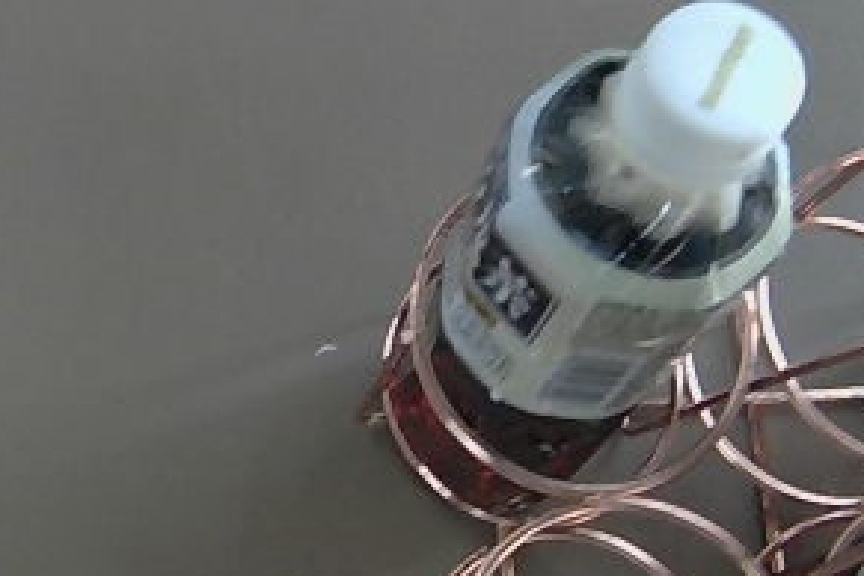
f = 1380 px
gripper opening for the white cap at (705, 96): 2.9 cm.
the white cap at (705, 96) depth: 24.5 cm.
